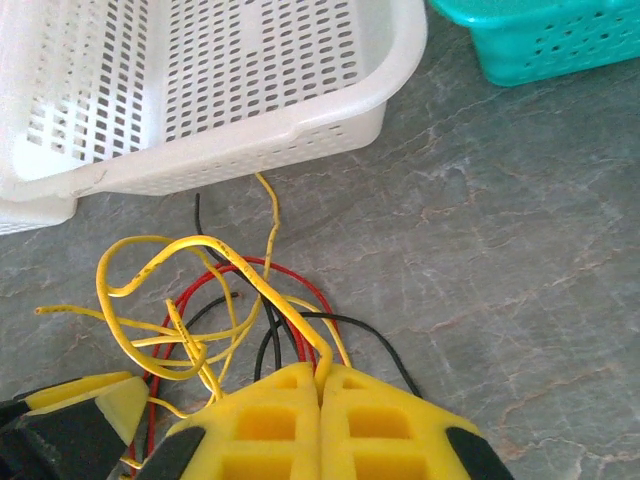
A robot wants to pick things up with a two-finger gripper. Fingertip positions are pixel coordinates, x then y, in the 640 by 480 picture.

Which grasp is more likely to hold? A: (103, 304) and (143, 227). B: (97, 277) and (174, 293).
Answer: A

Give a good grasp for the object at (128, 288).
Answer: [[189, 234], [194, 288]]

